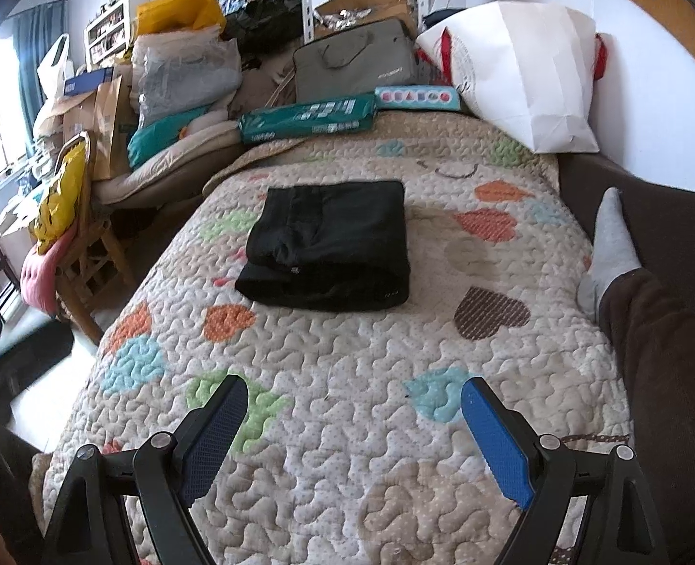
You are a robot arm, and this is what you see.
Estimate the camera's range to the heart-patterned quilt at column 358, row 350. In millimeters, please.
262 mm
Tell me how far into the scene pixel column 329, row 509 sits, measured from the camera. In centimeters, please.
15.5 cm
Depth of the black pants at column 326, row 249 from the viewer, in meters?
0.270 m
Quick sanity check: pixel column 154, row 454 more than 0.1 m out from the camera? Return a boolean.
false
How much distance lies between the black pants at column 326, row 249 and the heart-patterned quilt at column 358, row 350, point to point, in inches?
3.8 in
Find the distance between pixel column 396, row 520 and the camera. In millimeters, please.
144 mm
